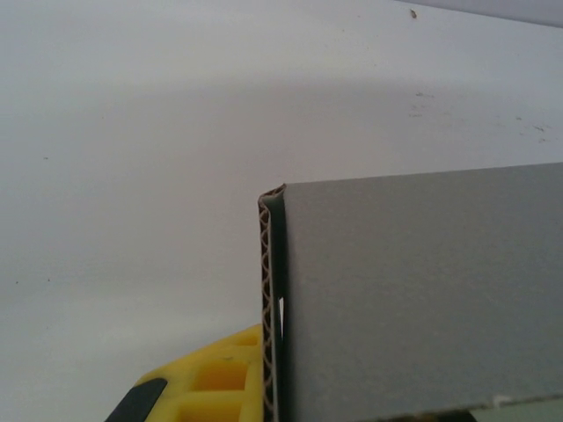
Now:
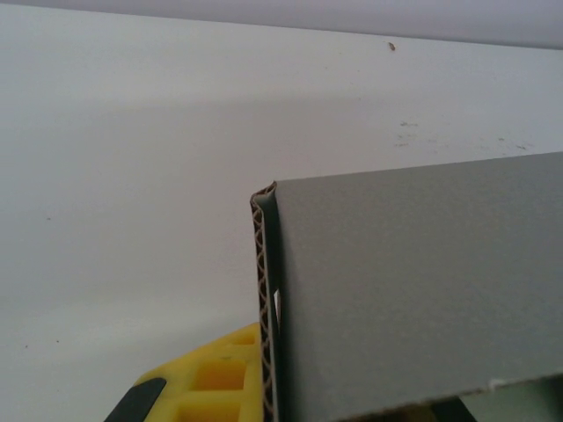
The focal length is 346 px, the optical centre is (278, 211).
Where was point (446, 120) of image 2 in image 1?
[463, 95]
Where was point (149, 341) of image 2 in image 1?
[145, 287]
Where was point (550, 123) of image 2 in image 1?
out of view
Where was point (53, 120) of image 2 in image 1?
[57, 59]
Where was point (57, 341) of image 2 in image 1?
[52, 279]
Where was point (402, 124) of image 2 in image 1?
[418, 94]
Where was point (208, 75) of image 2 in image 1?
[221, 27]
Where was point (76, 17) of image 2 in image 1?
out of view
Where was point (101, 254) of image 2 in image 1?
[101, 198]
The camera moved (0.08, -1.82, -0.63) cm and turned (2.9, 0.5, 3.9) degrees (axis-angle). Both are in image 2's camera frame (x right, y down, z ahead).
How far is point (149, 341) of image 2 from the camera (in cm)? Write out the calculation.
Same point in image 1: (145, 287)
Lens distortion: small
Corrected for the turn = (145, 287) rotated by (-2.9, -0.5, -3.9) degrees = (146, 315)
Disparity in y = 315 − 341 = -26 px
Pixels from centre = 315 − 211 = 104 px
Depth = (focal length × move down − pixels from centre × move ahead) ÷ disparity = (346 × (-1.82) − 104 × (-0.63)) ÷ (-26) = (-629.72 − (-65.52)) ÷ (-26) = -564.2 ÷ (-26) = 21.7 cm
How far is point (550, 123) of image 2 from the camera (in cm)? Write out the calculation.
Same point in image 1: out of view, so can't triangulate
Estimated depth ≈ 42.4 cm
